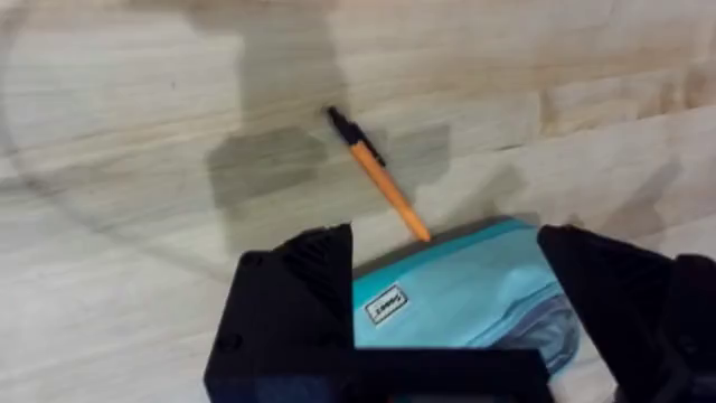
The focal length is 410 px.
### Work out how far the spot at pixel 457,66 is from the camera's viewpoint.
Roughly 327 millimetres from the viewpoint.

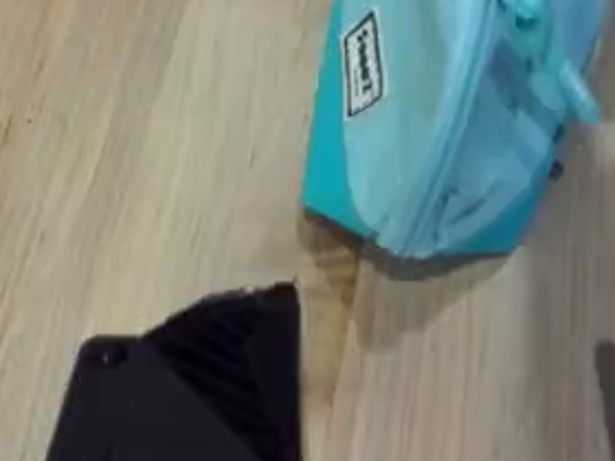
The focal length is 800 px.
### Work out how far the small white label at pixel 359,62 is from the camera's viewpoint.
Roughly 220 millimetres from the viewpoint.

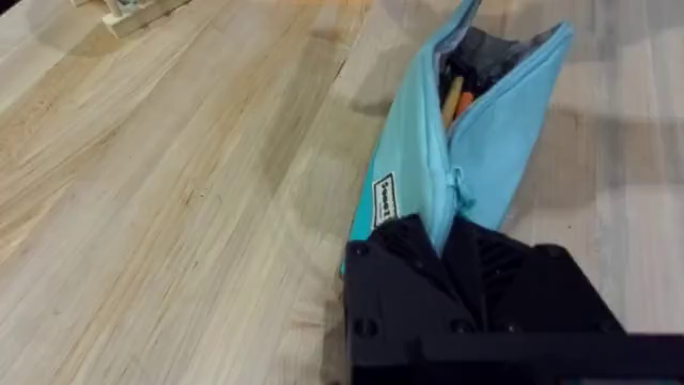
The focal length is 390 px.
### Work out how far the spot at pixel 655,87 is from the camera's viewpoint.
Roughly 366 millimetres from the viewpoint.

